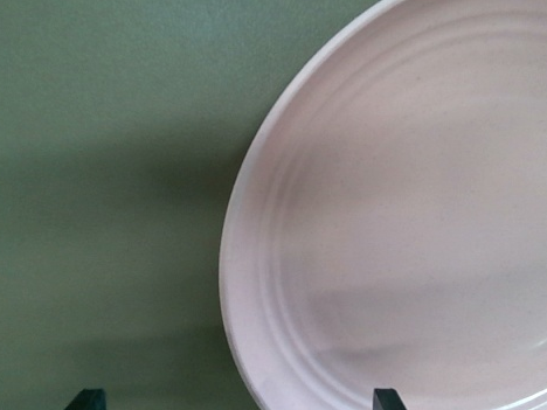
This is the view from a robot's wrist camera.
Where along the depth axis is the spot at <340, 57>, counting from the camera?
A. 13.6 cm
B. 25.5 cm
A
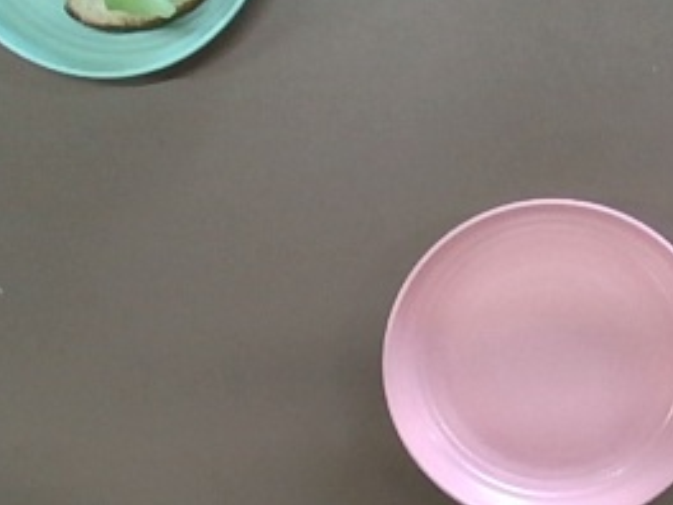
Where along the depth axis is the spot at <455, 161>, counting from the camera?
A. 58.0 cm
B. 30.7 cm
A
